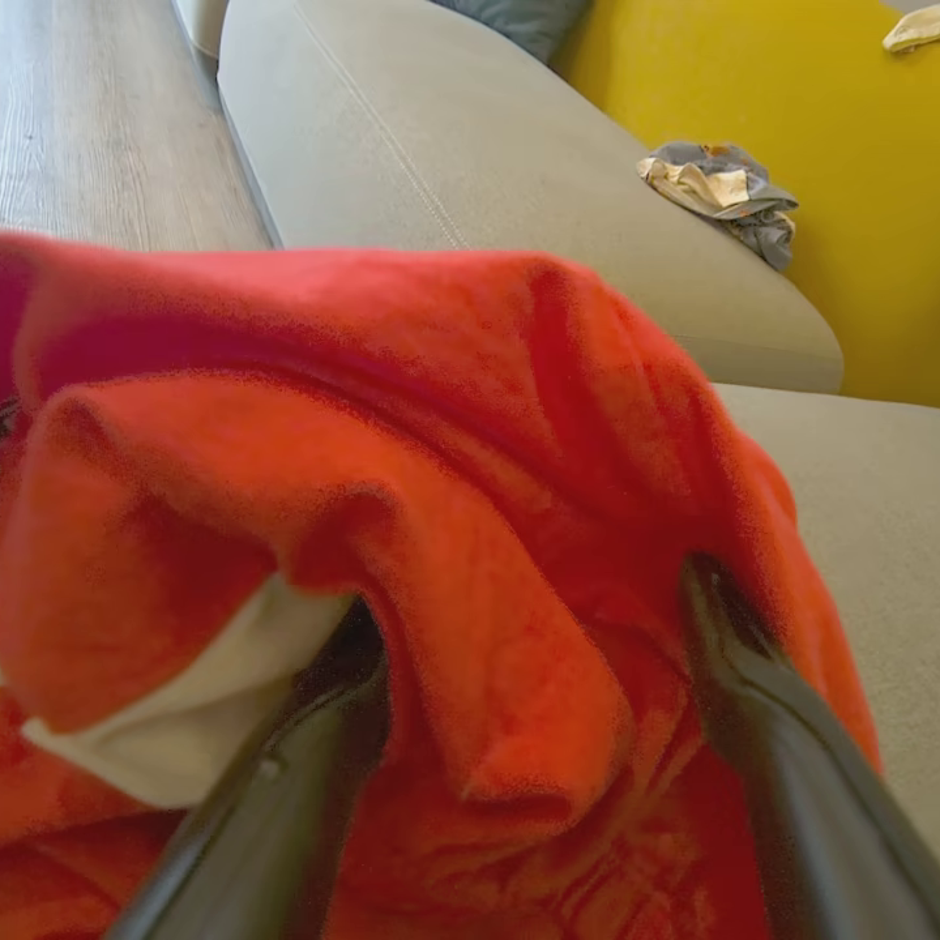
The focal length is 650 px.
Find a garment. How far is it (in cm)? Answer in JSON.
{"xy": [709, 178], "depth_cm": 73.4}
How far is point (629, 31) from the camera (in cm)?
105.6
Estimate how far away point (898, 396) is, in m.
0.817
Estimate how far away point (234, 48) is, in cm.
101.5
